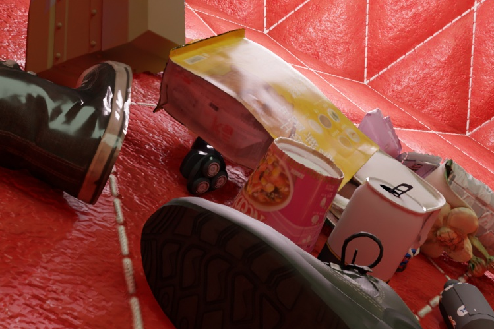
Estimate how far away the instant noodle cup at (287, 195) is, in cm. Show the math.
Endpoints: (247, 178), (323, 223)
Physical span ≈ 8.0 cm
Span in pixels = √((323 - 247)² + (223 - 178)²) = 88 px
Focal length ≈ 610 px
Distance = focal length × physical span / span in pixels = 610 × 8.0 / 88 = 55.5 cm
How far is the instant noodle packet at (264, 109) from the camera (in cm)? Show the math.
Endpoints: (172, 49), (353, 176)
Physical span ≈ 24.7 cm
Span in pixels = √((353 - 172)² + (176 - 49)²) = 221 px
Distance = focal length × physical span / span in pixels = 610 × 24.7 / 221 = 68.2 cm
